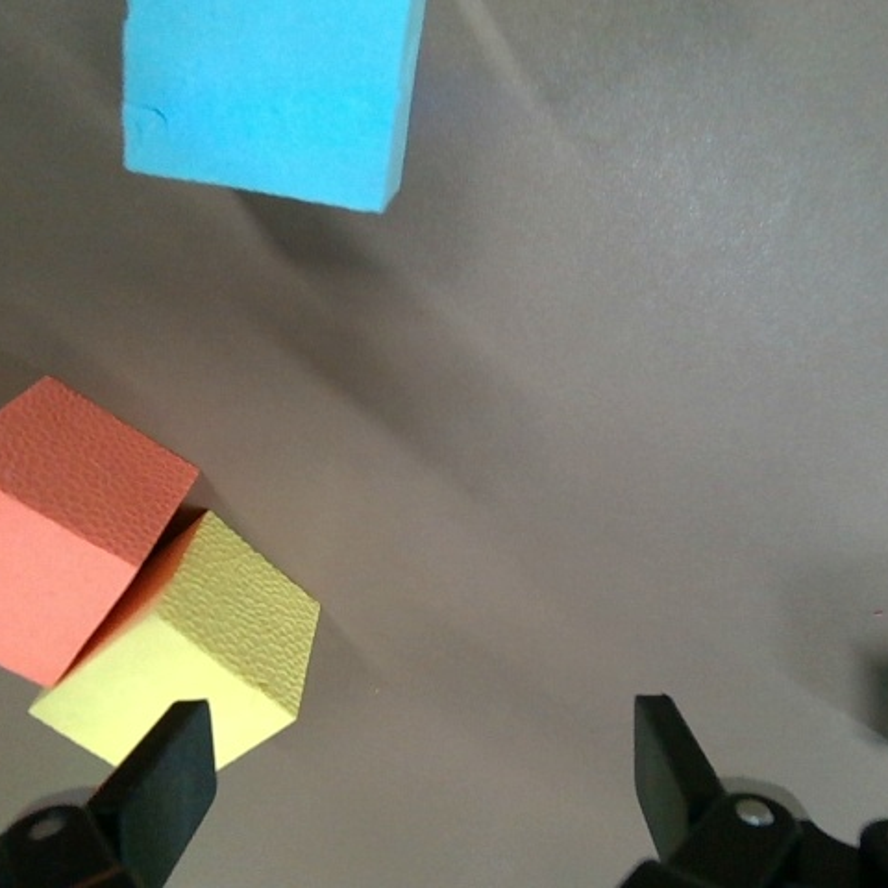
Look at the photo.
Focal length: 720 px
Operator: In this shot, which object is farther from the gripper's fingertips, the orange block seen at (34, 518) or the yellow block seen at (211, 628)?
Robot: orange block
Operator: which way do i move the gripper sideways to line up with the blue block seen at (272, 97)?
Robot: left
Operator: On screen, must the blue block seen at (272, 97) move down or up to reach the yellow block seen at (211, 628)?
Robot: down
Operator: With respect to the camera, is the yellow block seen at (211, 628) moved farther or closer when it's brought to the blue block seen at (272, 97)?
Robot: closer
